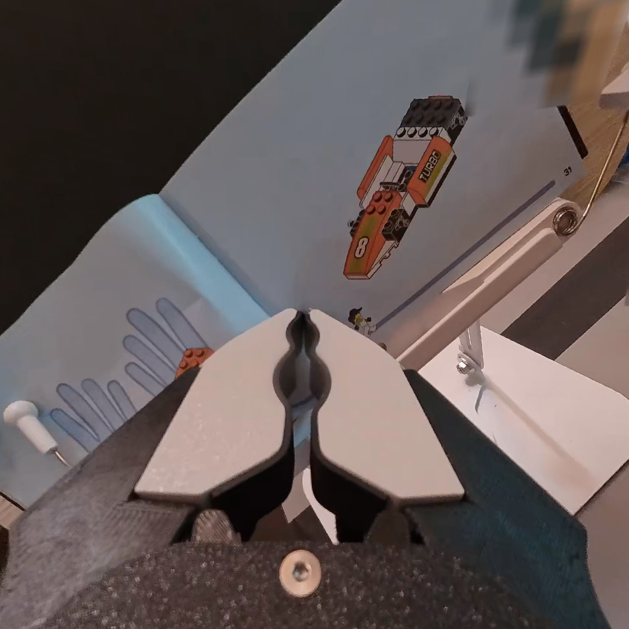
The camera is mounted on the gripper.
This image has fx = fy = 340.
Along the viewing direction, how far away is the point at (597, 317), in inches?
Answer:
11.0 in
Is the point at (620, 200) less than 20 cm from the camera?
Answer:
no
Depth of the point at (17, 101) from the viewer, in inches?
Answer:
4.6 in
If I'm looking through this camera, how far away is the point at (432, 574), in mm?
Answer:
47 mm
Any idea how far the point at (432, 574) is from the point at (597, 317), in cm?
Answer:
31.3 cm
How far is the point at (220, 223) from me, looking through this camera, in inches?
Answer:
5.3 in
